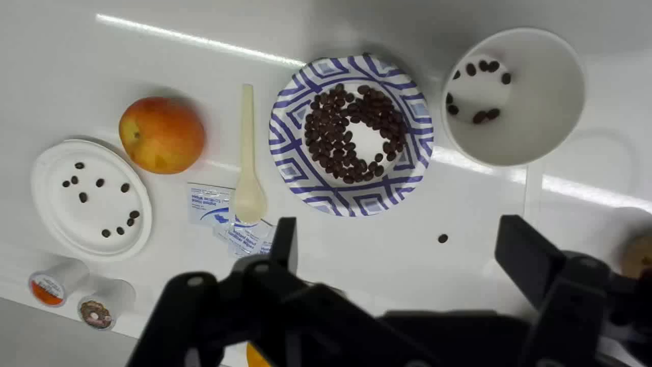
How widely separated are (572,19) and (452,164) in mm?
155

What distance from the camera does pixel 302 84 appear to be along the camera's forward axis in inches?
13.15

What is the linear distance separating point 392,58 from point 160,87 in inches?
9.42

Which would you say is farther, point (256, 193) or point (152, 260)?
point (152, 260)

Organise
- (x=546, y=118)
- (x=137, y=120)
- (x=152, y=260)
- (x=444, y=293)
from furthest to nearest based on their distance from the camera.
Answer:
(x=152, y=260) > (x=444, y=293) > (x=137, y=120) > (x=546, y=118)

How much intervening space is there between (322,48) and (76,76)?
268 mm

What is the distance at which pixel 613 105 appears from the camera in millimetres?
329

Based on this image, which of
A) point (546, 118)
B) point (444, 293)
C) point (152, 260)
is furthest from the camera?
point (152, 260)

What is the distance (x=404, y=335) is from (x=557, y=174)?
0.346 m

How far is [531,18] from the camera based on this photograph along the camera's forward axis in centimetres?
31.8

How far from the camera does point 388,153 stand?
1.222ft

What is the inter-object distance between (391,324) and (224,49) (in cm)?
34.6

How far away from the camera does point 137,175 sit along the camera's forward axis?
0.419 m

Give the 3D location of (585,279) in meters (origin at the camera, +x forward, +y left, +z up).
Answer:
(0.107, -0.073, -0.027)

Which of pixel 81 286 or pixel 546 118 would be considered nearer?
pixel 546 118

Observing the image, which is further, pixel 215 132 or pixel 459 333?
pixel 215 132

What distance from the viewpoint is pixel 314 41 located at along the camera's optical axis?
0.352 metres

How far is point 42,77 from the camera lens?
0.407 m

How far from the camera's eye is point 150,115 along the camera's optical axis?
34.5cm

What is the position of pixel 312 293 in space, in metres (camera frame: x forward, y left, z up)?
(0.095, 0.004, -0.027)

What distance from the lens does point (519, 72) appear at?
318 millimetres

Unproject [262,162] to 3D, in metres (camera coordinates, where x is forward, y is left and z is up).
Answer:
(0.399, 0.071, 0.025)

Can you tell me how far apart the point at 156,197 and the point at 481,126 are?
0.356 meters
